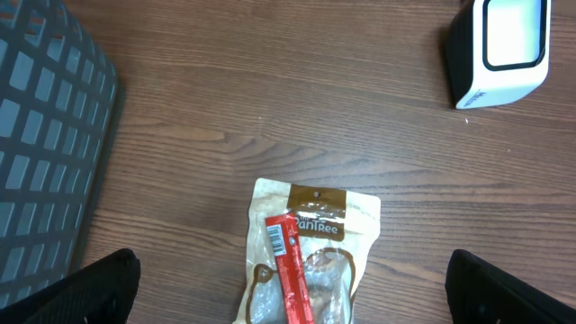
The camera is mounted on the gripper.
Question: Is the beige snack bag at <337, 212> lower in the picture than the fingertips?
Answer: No.

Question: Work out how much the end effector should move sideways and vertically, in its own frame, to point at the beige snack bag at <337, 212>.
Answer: Right: 5.7cm, down: 13.4cm.

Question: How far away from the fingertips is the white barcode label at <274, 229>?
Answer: 23.6cm.

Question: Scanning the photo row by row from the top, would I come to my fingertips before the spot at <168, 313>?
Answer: Yes.

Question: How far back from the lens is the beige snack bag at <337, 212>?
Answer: 34.8cm.

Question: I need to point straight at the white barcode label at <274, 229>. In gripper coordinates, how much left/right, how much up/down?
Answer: Left: 1.5cm, down: 13.9cm.

